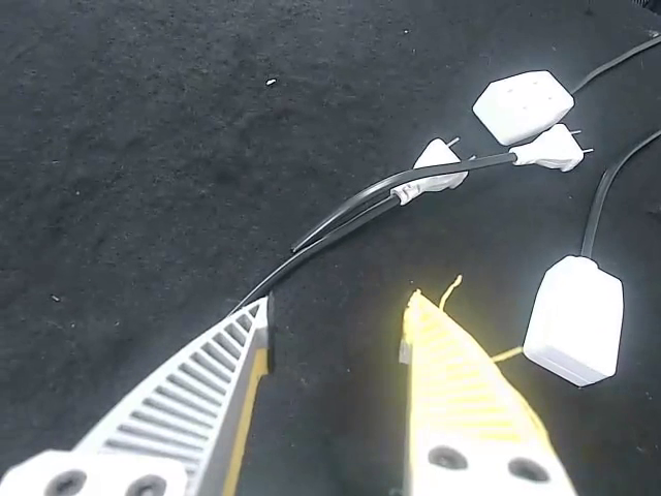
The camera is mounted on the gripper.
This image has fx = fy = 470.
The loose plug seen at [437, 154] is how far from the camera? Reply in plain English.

In camera coordinates, the loose plug seen at [437, 154] has a depth of 8.5 inches.

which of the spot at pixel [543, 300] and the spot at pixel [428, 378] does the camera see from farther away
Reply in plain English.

Comparing the spot at pixel [428, 378] and the spot at pixel [543, 300], the more distant object is the spot at pixel [543, 300].

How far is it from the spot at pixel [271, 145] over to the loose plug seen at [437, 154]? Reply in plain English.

Measured in 3D, the distance from the spot at pixel [271, 145] to the loose plug seen at [437, 154] is 3.0 inches.

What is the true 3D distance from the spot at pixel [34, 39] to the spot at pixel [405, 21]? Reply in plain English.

The vector from the spot at pixel [34, 39] to the spot at pixel [405, 21] has a length of 7.8 inches.

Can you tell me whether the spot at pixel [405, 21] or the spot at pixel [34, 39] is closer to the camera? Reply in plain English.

Checking the spot at pixel [405, 21] against the spot at pixel [34, 39], the one with less depth is the spot at pixel [34, 39].

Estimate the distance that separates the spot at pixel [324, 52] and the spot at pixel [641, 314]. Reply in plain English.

Measured in 3D, the distance from the spot at pixel [324, 52] to the spot at pixel [641, 314] is 8.0 inches.

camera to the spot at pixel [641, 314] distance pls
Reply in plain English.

The spot at pixel [641, 314] has a depth from the camera of 8.6 inches.

